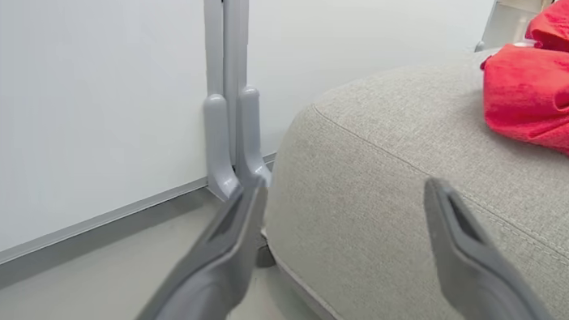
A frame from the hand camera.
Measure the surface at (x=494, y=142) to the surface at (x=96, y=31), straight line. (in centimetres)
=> 48.6 centimetres.
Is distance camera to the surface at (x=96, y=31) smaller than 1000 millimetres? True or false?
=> True.
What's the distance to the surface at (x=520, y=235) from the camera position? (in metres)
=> 0.290 metres.
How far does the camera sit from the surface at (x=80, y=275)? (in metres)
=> 0.638 metres.
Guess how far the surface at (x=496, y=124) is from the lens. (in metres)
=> 0.354 metres.
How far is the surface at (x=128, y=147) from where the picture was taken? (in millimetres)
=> 626 millimetres.
